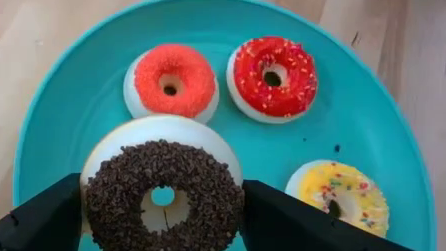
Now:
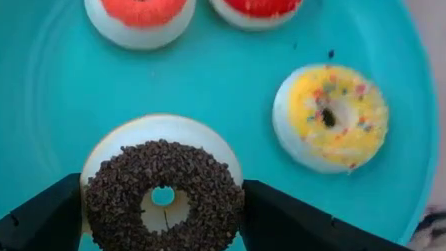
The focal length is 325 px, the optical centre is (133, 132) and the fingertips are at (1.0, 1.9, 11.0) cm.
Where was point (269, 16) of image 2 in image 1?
[283, 114]
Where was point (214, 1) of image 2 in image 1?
[236, 99]
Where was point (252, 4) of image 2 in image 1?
[268, 103]
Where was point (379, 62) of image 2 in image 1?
[381, 161]
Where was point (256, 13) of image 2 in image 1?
[272, 110]
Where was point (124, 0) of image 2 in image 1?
[158, 95]
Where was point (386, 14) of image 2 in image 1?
[386, 122]
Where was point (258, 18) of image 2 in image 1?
[273, 114]
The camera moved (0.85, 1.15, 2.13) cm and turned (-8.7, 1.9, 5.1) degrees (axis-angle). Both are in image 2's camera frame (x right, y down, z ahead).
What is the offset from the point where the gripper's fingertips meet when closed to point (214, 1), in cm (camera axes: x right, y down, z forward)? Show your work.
Same point in image 1: (236, 99)
Lens distortion: small
Corrected for the turn = (236, 99) rotated by (8.7, -1.9, -5.1) degrees = (221, 40)
Shift in y = 40 - 1 = 39 px
Pixels from centre = 40 - 132 = -92 px
Depth = (focal length * move down - pixels from centre * move ahead) / shift = (325 * 1.15 - (-92) * 2.13) / 39 = (373.75 - (-195.96)) / 39 = 569.71 / 39 = 14.6 cm
Right of the camera = (x - centre x) * depth / focal length = (214 - 133) * 14.6 / 325 = 3.6 cm
Down from the camera = (y - centre y) * depth / focal length = (1 - 132) * 14.6 / 325 = -5.9 cm
From the fingertips = (right, down, depth) - fingertips = (3.6, -5.9, 14.6) - (1.0, 1.9, 11.0) = (2.6, -7.8, 3.6) cm
Between the fingers? no
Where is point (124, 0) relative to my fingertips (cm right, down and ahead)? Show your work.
Same point in image 1: (158, 95)
Lens distortion: small
Corrected for the turn = (158, 95) rotated by (8.7, -1.9, -5.1) degrees = (142, 42)
Shift in y = 42 - 0 = 42 px
Pixels from centre = 42 - 132 = -90 px
Depth = (focal length * move down - pixels from centre * move ahead) / shift = (325 * 1.15 - (-90) * 2.13) / 42 = (373.75 - (-191.7)) / 42 = 565.45 / 42 = 13.5 cm
Right of the camera = (x - centre x) * depth / focal length = (124 - 133) * 13.5 / 325 = -0.4 cm
Down from the camera = (y - centre y) * depth / focal length = (0 - 132) * 13.5 / 325 = -5.5 cm
From the fingertips = (right, down, depth) - fingertips = (-0.4, -5.5, 13.5) - (1.0, 1.9, 11.0) = (-1.4, -7.4, 2.5) cm
Between the fingers? no
